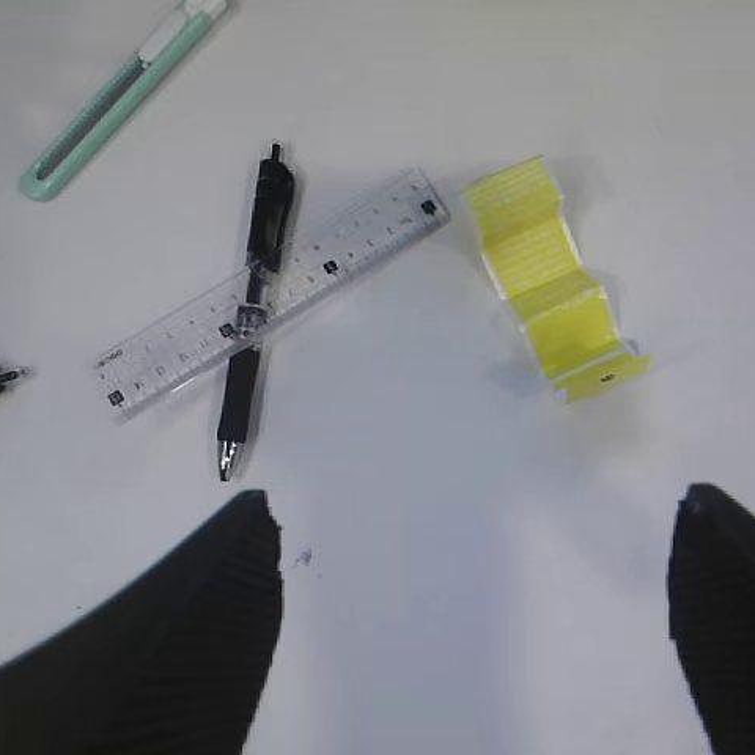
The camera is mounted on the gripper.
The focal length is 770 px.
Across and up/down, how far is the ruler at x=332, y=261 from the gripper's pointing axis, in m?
Left: 0.054 m / down: 0.029 m.
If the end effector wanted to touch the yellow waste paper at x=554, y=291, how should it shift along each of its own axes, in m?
Right: 0.039 m / down: 0.037 m / forward: 0.199 m.
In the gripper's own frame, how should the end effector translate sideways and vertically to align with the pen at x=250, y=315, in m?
Left: 0.088 m / down: 0.048 m.
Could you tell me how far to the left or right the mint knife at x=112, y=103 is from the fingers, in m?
Left: 0.159 m.
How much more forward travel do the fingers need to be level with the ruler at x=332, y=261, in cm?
21.7 cm.
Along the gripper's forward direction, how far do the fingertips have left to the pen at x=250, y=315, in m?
0.203 m.
